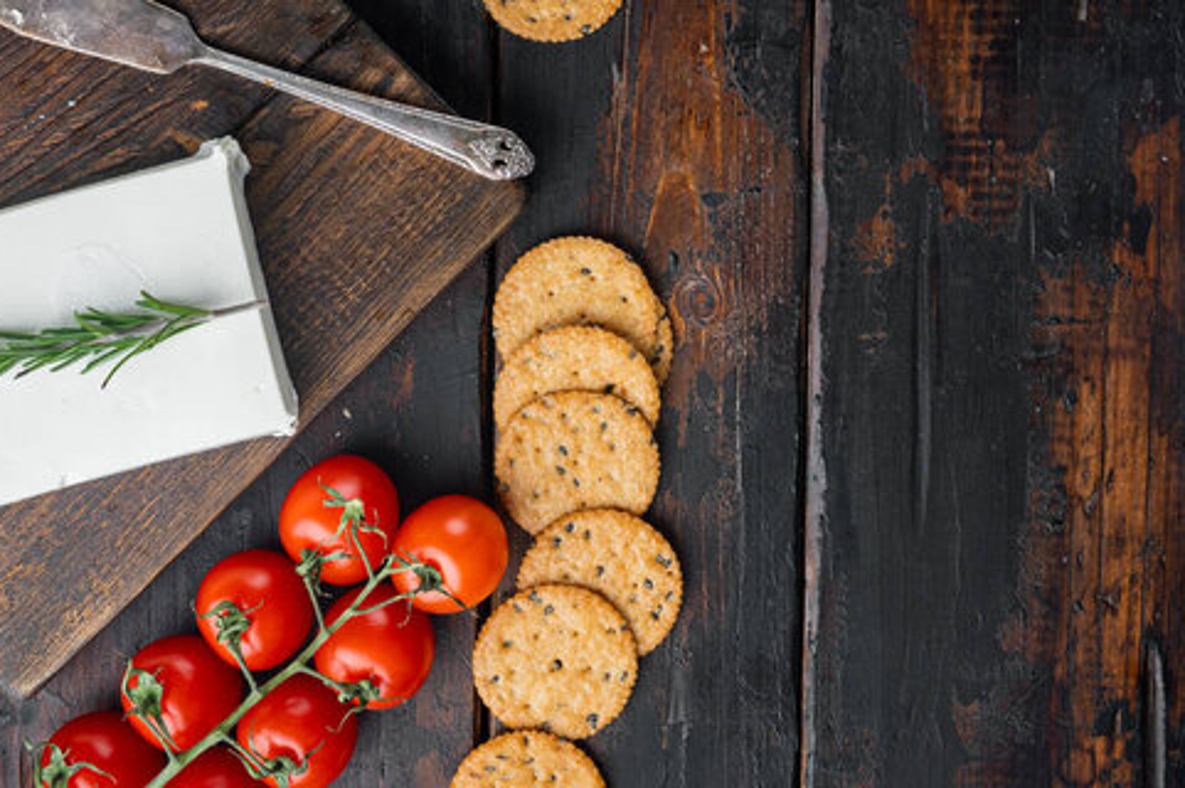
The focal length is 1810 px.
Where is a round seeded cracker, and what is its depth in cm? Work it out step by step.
Pixel: (582, 299)
Opposite edges: (501, 284), (666, 313)
Size in pixels = sqrt((666 - 501)^2 + (313 - 284)^2) = 168 px
Real size ≈ 5.0 cm
Distance from the camera = focal length * real size / size in pixels = 1810 * 5.0 / 168 = 53.9 cm
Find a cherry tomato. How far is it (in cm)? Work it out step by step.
Pixel: (326, 513)
Opposite edges: (323, 579), (360, 456)
Size in pixels = sqrt((360 - 323)^2 + (579 - 456)^2) = 128 px
Real size ≈ 3.7 cm
Distance from the camera = focal length * real size / size in pixels = 1810 * 3.7 / 128 = 52.3 cm
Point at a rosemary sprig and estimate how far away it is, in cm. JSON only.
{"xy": [50, 348], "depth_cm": 49.0}
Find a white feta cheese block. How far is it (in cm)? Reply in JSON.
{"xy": [45, 291], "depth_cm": 50.3}
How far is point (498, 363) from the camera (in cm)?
54.8
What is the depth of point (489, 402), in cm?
54.9
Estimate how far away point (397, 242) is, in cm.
52.4
